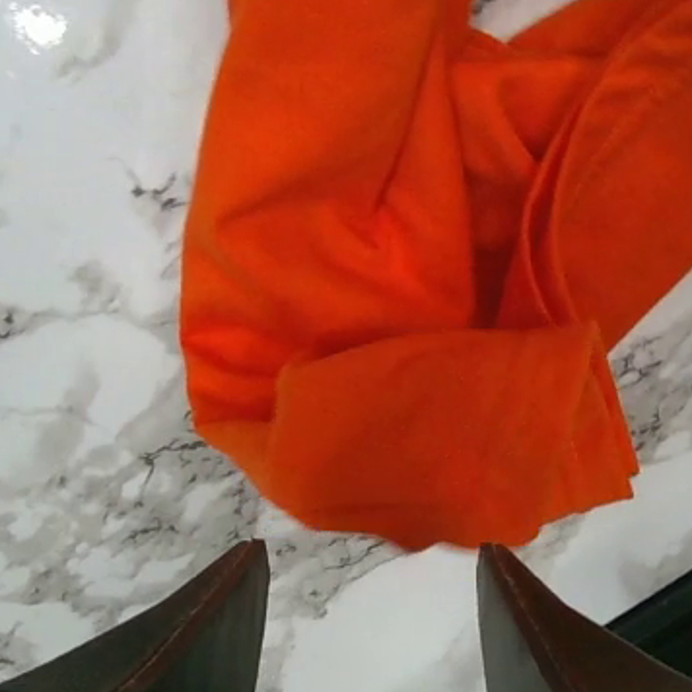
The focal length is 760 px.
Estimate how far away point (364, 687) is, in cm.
30.8
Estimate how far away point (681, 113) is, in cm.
18.1
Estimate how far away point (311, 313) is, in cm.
20.8
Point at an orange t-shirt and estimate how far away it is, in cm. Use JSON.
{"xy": [444, 210], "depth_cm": 20.1}
